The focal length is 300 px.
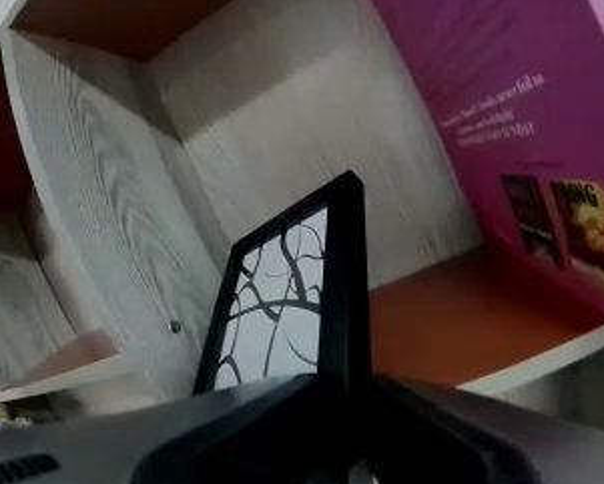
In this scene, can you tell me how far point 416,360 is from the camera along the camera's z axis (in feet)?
0.441

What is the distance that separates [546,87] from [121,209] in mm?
212

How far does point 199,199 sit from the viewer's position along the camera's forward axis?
0.803ft

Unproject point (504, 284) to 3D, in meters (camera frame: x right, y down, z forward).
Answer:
(0.113, 0.025, 0.146)

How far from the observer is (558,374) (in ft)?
0.674

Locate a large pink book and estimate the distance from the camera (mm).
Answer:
(536, 27), 57 mm

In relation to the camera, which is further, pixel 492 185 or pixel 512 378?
pixel 492 185

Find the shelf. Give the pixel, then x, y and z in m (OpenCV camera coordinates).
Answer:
(93,203), at (-0.118, -0.020, 0.155)

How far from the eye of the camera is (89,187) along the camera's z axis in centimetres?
15.5

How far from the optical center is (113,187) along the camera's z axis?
0.171 metres

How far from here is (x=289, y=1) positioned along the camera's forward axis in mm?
192

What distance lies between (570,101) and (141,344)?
208 millimetres

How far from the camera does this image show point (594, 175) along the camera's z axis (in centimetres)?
6.4

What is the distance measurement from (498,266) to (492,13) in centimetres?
14.5

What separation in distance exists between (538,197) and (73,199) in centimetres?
22.6

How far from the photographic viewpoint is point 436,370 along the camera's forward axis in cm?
12.1

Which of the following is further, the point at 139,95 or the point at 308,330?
the point at 139,95

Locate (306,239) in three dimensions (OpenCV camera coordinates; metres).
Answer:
(0.002, -0.001, 0.140)

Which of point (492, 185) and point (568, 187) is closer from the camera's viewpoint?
point (568, 187)
